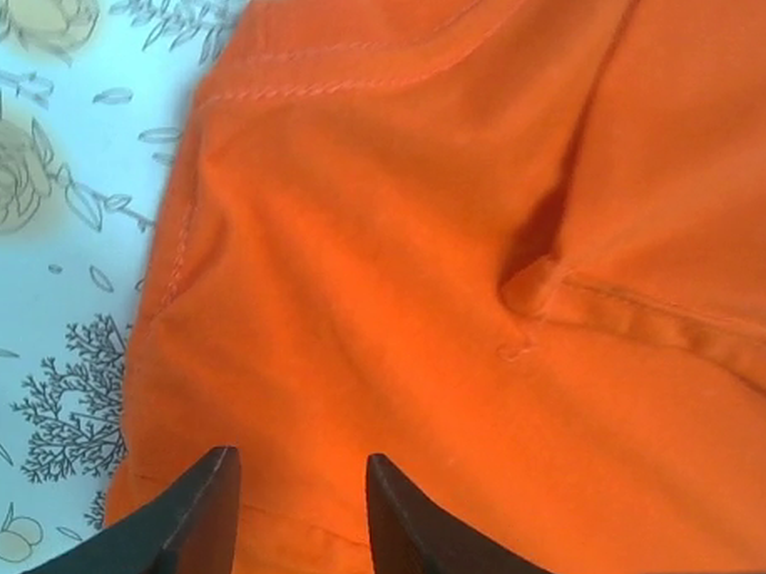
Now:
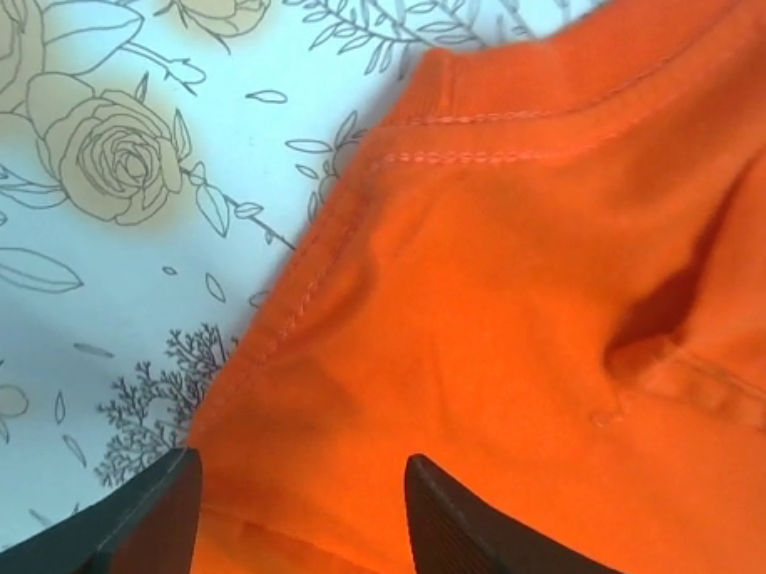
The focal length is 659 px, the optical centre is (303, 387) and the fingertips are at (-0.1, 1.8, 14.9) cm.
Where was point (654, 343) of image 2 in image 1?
[537, 267]
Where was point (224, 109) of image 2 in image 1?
[77, 114]
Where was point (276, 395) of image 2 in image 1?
[179, 373]
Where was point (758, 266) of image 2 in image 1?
[627, 177]
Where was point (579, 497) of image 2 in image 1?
[514, 442]
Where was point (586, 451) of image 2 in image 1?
[504, 388]
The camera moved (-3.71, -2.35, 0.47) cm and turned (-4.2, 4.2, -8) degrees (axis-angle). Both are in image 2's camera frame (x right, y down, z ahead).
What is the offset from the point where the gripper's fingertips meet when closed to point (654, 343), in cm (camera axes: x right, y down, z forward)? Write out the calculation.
In image 1: (537, 267)
Lens distortion: small
Without the rotation = (537, 267) rotated by (4.2, -4.2, 8) degrees = (504, 250)
Disparity in x = 504 - 654 = -150 px
Pixels from centre = 504 - 303 = 201 px
Depth = (focal length * move right - pixels from centre * move ahead) / disparity = (659 * (-3.71) - 201 * 0.47) / (-150) = (-2444.89 - 94.47) / (-150) = -2539.36 / (-150) = 16.9 cm
Right of the camera = (x - centre x) * depth / focal length = (654 - 303) * 16.9 / 659 = 9.0 cm
Down from the camera = (y - centre y) * depth / focal length = (343 - 387) * 16.9 / 659 = -1.1 cm
Offset = (right, down, depth) - fingertips = (9.0, -1.1, 16.9) - (-0.1, 1.8, 14.9) = (9.1, -2.9, 2.0) cm
Between the fingers? no
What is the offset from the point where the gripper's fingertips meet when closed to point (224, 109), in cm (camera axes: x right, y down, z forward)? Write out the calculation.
In image 1: (77, 114)
Lens distortion: small
Without the rotation = (77, 114) rotated by (4.2, -4.2, 8) degrees = (59, 13)
Disparity in x = 59 - 224 = -165 px
Pixels from centre = 59 - 303 = -244 px
Depth = (focal length * move right - pixels from centre * move ahead) / disparity = (659 * (-3.71) - (-244) * 0.47) / (-165) = (-2444.89 - (-114.68)) / (-165) = -2330.21 / (-165) = 14.1 cm
Right of the camera = (x - centre x) * depth / focal length = (224 - 303) * 14.1 / 659 = -1.7 cm
Down from the camera = (y - centre y) * depth / focal length = (109 - 387) * 14.1 / 659 = -5.9 cm
Offset = (right, down, depth) - fingertips = (-1.7, -5.9, 14.1) - (-0.1, 1.8, 14.9) = (-1.6, -7.7, -0.8) cm
Between the fingers? no
